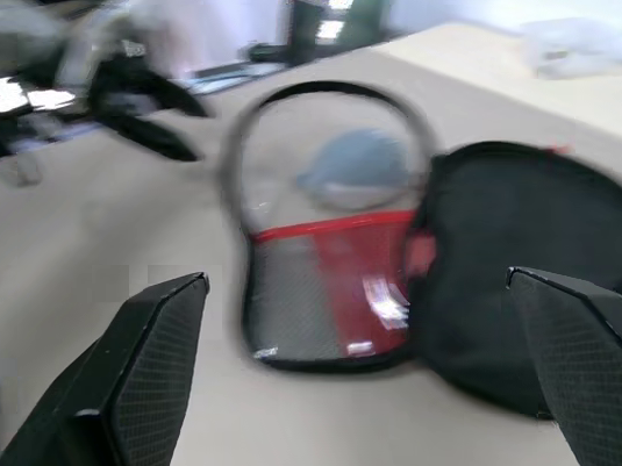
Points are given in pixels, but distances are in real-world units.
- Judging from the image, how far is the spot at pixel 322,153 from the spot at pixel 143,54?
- 17.4 centimeters
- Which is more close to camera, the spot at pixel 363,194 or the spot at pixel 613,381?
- the spot at pixel 613,381
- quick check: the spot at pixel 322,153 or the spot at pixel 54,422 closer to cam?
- the spot at pixel 54,422
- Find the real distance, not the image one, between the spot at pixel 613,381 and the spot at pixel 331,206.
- 31.2 centimeters
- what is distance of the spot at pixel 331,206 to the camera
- 37.5 centimeters
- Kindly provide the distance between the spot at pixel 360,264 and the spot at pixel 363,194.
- 7.8 centimeters
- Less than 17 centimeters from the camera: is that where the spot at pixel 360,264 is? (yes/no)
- no
